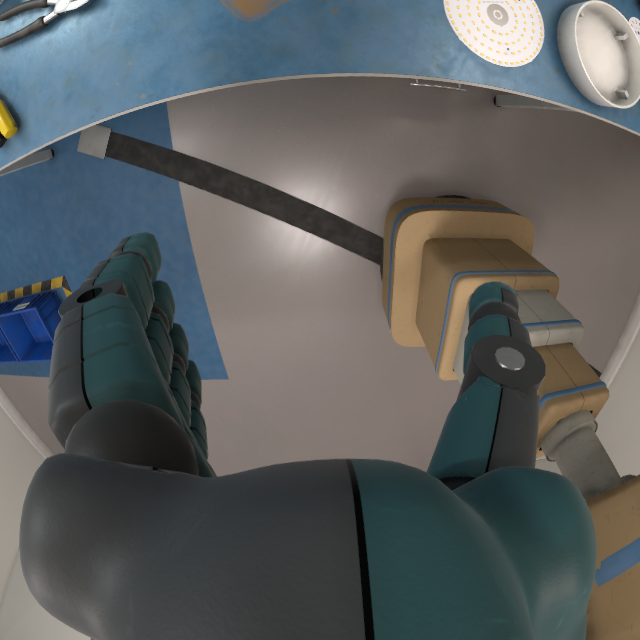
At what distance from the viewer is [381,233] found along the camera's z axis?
3.672 ft

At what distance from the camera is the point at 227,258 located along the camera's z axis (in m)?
1.160

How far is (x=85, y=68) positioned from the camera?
0.701 ft

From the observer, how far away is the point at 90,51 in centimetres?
20.3

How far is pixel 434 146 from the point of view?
0.939 meters

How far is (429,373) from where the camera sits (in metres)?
1.508

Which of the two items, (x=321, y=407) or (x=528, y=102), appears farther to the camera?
(x=321, y=407)

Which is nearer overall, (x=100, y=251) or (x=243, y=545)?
(x=243, y=545)

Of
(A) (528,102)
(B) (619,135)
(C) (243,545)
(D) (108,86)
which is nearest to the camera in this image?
(C) (243,545)

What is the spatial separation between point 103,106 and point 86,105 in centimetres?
2.5

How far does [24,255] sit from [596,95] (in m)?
1.926

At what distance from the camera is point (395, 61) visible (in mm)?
239

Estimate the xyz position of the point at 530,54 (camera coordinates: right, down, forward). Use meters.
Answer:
(0.227, -0.286, 0.216)

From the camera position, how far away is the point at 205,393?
5.113ft

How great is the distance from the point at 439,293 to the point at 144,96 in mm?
783

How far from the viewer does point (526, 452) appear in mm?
77

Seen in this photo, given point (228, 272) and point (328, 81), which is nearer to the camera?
point (328, 81)

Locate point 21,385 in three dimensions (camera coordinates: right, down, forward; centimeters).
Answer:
(-209.7, 46.0, 158.2)

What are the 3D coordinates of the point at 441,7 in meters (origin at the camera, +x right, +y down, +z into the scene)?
(0.120, -0.308, 0.200)

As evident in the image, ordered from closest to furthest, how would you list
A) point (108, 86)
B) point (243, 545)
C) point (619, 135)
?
point (243, 545)
point (108, 86)
point (619, 135)

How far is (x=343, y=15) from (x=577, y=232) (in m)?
1.418

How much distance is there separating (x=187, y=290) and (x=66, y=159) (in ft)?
2.476

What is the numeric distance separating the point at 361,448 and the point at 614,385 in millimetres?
1750
